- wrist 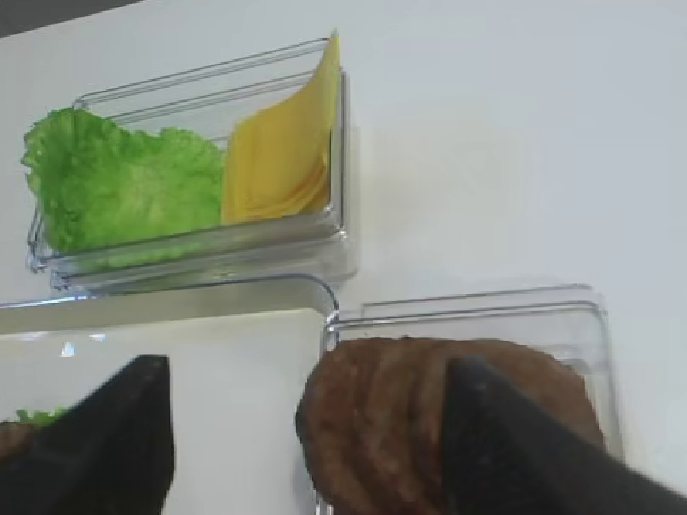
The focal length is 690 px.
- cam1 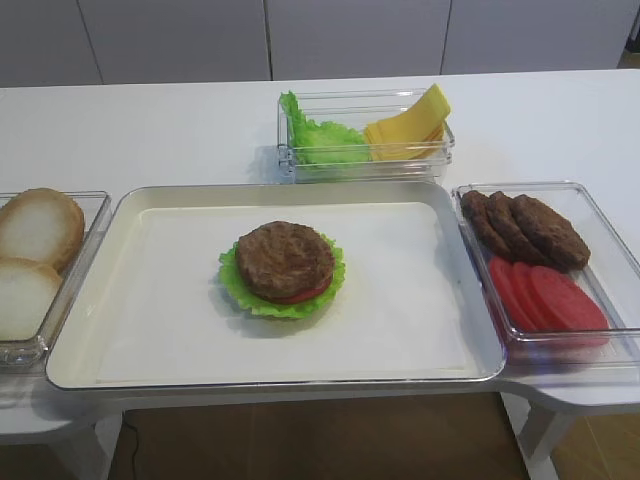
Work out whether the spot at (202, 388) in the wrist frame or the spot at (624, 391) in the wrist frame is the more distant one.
the spot at (202, 388) in the wrist frame
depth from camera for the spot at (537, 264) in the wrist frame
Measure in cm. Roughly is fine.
39 centimeters
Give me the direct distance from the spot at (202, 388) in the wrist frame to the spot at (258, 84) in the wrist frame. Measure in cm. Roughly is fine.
25 centimeters
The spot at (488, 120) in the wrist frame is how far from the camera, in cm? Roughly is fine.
45 centimeters
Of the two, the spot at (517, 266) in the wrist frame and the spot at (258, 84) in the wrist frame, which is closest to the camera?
the spot at (517, 266) in the wrist frame
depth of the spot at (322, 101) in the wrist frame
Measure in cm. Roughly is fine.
41 centimeters
